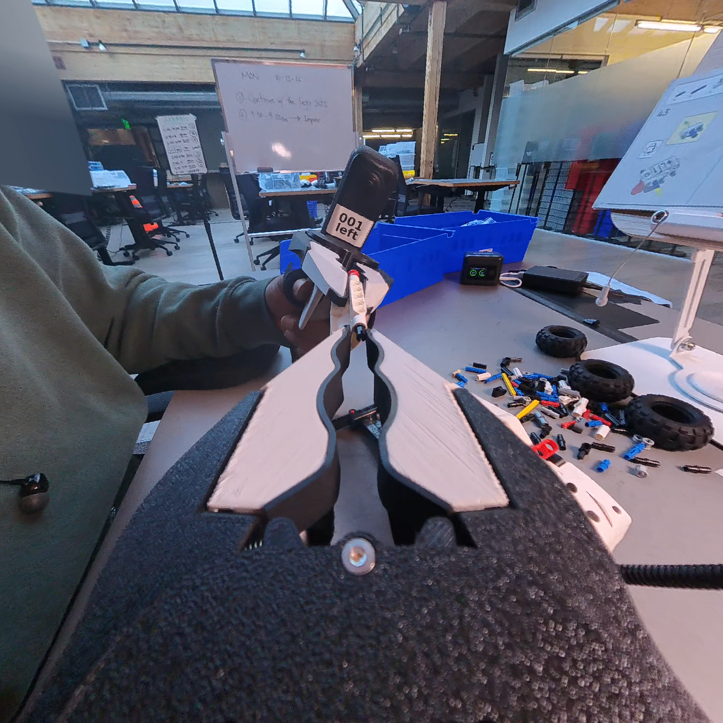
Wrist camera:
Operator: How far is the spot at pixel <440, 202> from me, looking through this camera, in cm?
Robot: 363.1
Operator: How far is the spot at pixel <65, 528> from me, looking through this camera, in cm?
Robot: 18.7
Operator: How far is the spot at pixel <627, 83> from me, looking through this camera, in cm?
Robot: 339.8
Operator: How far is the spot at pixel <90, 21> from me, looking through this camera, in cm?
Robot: 490.4
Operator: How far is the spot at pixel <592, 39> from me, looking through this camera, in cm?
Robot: 375.6
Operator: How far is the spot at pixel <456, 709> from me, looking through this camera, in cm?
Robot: 3.7
